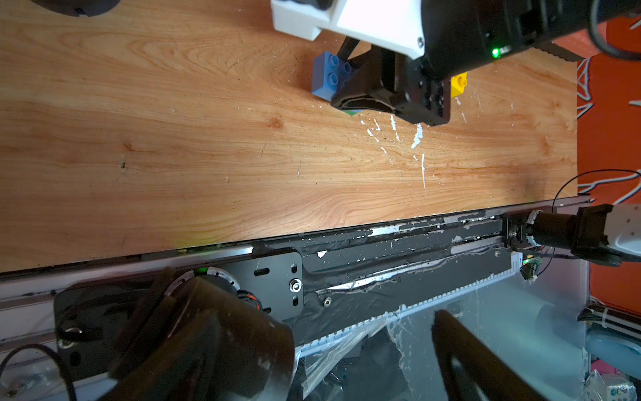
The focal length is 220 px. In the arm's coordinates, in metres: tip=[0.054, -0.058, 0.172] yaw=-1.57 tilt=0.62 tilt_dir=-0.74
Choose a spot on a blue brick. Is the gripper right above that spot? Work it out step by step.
Blue brick: at (332, 71)
Spot straight below the gripper: (260, 241)
Offset right in the picture: about 0.066 m
Offset up in the picture: about 0.162 m
Picture right, in the arm's axes = (cos(yaw), sin(yaw)) = (cos(-1.57), sin(-1.57)) = (0.001, -1.000)
Picture up, in the arm's axes = (-sin(yaw), cos(yaw)) = (1.000, 0.001)
Move = offset right * picture right + offset up * picture up = 0.066 * (0.001, -1.000) + 0.162 * (1.000, 0.001) = (0.162, -0.066) m
New position = tip + move = (0.054, -0.058) + (0.162, -0.066) = (0.216, -0.124) m
Distance to move = sqrt(0.162^2 + (-0.066)^2) = 0.175 m
Lined up (within 0.02 m)? 0.175 >= 0.02, so no
